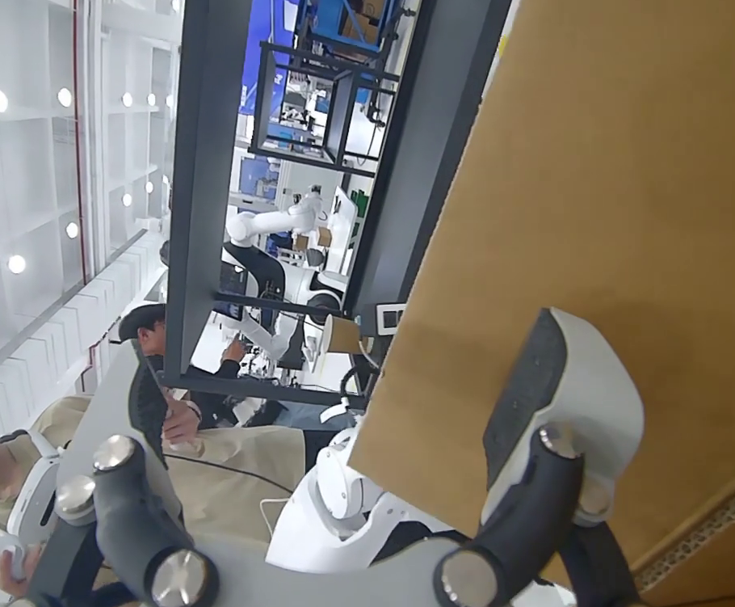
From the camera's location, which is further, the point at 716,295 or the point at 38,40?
the point at 38,40

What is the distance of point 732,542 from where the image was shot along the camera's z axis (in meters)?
0.139

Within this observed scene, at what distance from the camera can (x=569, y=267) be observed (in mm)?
110

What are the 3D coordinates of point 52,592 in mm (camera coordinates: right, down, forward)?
(-54, 50, 62)

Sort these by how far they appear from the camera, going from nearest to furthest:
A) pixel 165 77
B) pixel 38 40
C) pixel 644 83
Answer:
1. pixel 644 83
2. pixel 38 40
3. pixel 165 77

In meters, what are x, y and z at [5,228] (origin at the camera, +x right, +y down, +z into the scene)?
(-3.976, -0.804, 3.914)

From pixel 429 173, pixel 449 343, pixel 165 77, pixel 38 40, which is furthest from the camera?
pixel 165 77

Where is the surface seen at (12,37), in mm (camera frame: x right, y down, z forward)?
(-3606, -2697, 3448)

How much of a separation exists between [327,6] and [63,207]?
432.8 centimetres

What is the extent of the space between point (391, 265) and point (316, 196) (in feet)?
3.368

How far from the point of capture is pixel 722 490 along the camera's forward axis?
126 mm

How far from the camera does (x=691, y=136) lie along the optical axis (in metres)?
0.091

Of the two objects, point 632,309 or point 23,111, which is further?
point 23,111

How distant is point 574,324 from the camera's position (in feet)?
0.304

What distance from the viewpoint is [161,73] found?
15.576 feet

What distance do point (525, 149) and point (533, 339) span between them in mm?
51

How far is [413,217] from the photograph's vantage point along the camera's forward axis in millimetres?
571

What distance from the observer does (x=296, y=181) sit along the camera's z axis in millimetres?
2817

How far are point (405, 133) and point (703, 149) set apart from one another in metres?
0.652

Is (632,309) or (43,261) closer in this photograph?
(632,309)

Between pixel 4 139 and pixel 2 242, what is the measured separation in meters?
1.103

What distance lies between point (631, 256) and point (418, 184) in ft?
1.624

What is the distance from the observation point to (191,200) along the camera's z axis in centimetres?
48.6
